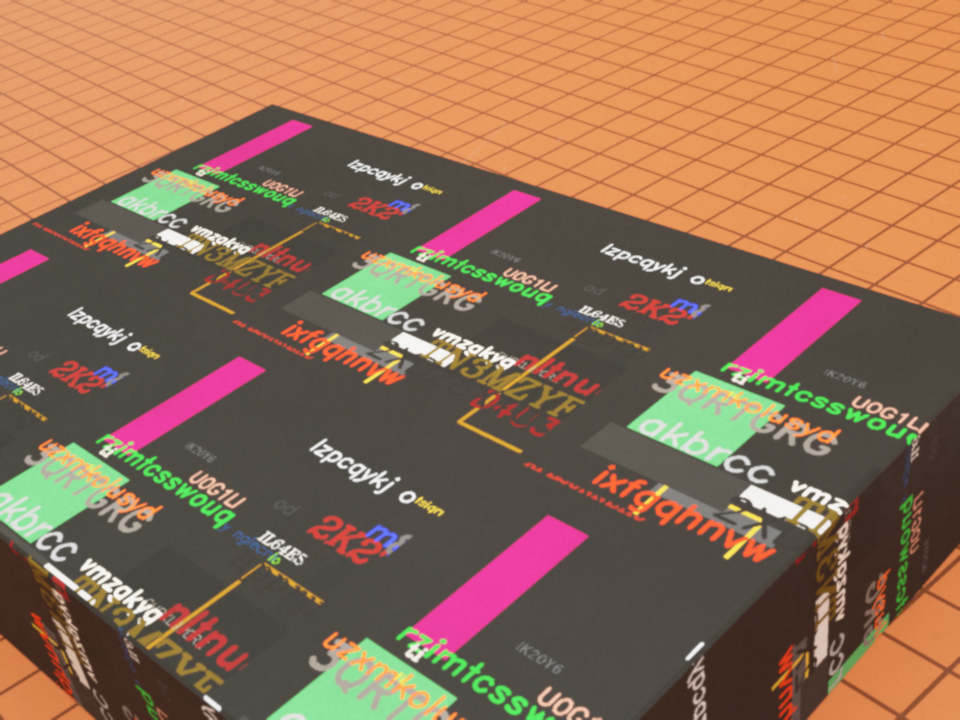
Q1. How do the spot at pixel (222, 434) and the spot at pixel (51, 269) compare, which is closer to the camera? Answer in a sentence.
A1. Between the spot at pixel (51, 269) and the spot at pixel (222, 434), the nearer to the camera turns out to be the spot at pixel (222, 434).

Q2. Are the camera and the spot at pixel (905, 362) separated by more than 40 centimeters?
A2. no

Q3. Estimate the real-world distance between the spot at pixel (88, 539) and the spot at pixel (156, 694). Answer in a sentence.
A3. The vector from the spot at pixel (88, 539) to the spot at pixel (156, 694) has a length of 4.1 centimeters.

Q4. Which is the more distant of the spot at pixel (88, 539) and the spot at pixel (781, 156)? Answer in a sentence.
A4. Between the spot at pixel (88, 539) and the spot at pixel (781, 156), the one lying at greater depth is the spot at pixel (781, 156).

